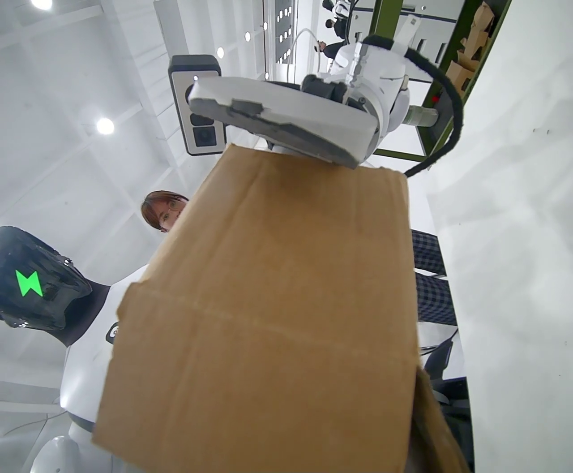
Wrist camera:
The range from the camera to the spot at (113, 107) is 3.27 m.
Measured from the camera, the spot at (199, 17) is 3.57 m away.
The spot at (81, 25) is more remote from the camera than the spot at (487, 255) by 2.29 m.
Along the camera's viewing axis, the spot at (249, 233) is 0.07 m out.
